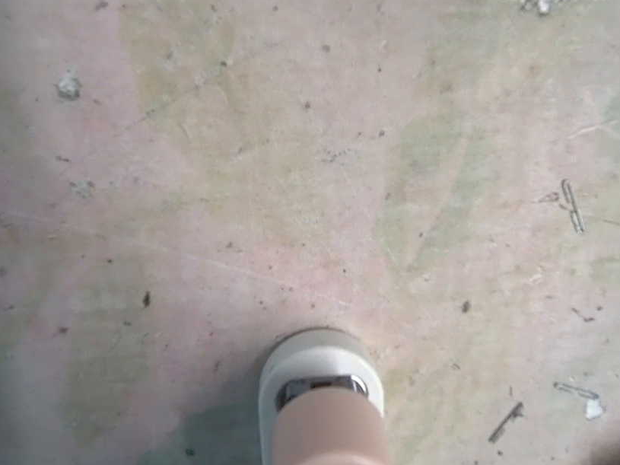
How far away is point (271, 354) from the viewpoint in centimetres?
11.6

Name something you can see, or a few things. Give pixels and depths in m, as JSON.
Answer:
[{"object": "floral mat", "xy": [17, 40], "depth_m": 0.092}]

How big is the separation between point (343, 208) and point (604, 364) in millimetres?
76

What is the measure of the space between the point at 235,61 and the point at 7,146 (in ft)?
0.15

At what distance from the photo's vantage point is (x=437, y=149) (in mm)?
104

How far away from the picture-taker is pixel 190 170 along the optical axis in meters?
0.10

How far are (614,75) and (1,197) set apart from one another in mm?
123

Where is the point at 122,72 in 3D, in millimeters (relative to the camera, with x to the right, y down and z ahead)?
(-34, -27, 95)

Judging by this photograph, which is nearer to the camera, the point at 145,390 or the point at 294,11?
the point at 294,11

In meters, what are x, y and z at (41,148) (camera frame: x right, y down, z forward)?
(-0.050, -0.015, 0.099)

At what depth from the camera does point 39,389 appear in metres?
0.12

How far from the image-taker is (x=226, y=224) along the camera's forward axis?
10.6 centimetres

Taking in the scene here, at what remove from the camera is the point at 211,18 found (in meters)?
0.09

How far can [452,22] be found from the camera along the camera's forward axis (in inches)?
3.78

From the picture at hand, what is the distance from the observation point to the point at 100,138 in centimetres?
9.9

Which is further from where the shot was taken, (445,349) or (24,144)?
(445,349)

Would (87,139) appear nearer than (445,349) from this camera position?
Yes

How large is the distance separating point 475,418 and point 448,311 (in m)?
0.03
